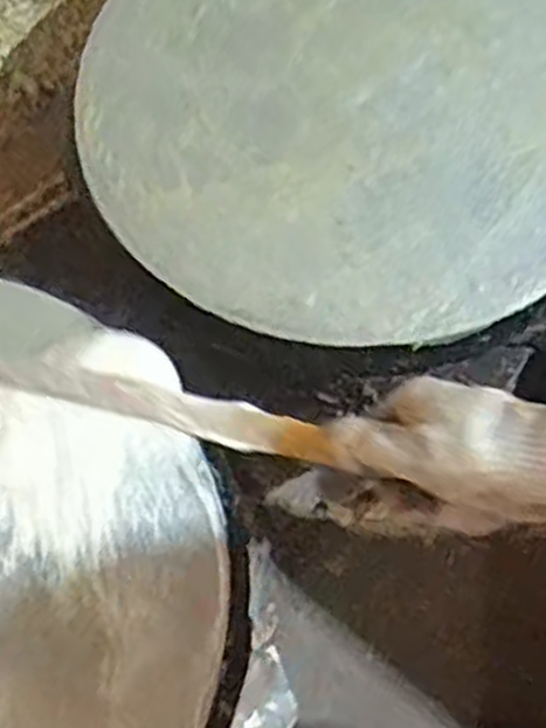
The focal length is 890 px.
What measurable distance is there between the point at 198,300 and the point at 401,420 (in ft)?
0.499

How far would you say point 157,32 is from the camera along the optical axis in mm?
627

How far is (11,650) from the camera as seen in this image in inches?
18.72

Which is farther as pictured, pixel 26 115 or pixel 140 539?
pixel 26 115

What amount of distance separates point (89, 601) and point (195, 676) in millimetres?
69

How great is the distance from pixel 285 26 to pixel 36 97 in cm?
31.9

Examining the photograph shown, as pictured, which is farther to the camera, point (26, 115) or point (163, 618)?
point (26, 115)

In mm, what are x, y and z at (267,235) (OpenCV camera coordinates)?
(-3, -82, 558)

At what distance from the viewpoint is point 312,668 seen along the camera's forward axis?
131.6cm

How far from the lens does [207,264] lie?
1.827ft

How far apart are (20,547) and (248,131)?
0.963 ft

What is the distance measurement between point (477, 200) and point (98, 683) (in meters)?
0.357

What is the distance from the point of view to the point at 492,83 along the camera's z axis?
0.578 meters

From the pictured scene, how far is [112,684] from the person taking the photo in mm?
472

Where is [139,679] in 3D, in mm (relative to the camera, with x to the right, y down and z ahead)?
(-68, 162, 473)

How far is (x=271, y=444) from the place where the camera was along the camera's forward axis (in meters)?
0.509

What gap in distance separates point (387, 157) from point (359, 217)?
47 mm

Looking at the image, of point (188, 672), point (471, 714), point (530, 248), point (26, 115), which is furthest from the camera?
point (471, 714)

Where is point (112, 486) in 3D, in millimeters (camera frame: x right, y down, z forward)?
(-89, 68, 506)

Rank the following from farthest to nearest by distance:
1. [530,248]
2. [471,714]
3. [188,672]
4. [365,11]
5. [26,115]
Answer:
[471,714], [26,115], [365,11], [530,248], [188,672]

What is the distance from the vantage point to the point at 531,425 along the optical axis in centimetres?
44.7

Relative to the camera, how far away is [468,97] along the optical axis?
1.878 ft

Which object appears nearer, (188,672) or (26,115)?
(188,672)
